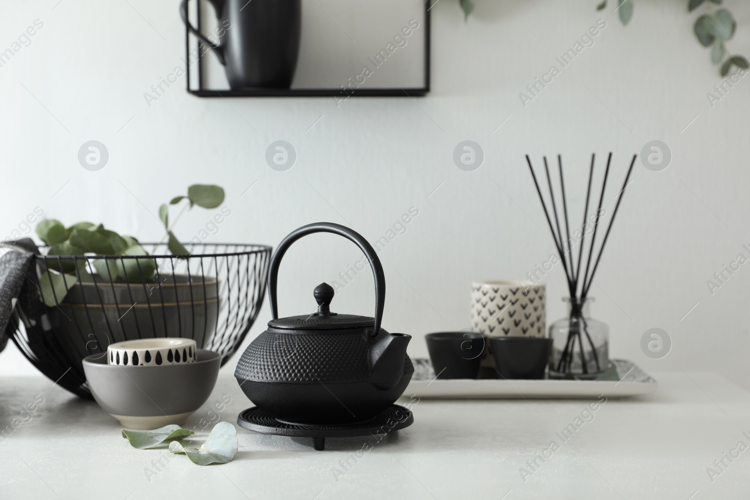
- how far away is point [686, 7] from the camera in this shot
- 1.44 m
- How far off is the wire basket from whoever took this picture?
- 1.11 m
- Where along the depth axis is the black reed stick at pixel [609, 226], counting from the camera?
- 1.26 m
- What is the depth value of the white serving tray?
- 1.17 m
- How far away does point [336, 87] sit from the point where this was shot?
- 1.45 m
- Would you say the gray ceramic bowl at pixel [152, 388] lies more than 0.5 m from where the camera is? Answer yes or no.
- Yes
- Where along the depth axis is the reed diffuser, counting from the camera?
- 1.24 m
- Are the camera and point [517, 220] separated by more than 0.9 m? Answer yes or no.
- Yes
